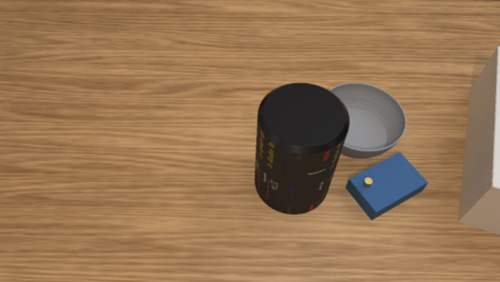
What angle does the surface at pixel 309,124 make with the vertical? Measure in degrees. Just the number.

90

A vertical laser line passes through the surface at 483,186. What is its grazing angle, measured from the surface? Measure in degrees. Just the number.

0

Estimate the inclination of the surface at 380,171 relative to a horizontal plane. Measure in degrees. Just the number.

0

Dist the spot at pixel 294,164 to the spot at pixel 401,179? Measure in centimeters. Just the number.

14

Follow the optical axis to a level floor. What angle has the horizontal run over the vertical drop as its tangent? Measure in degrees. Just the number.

36

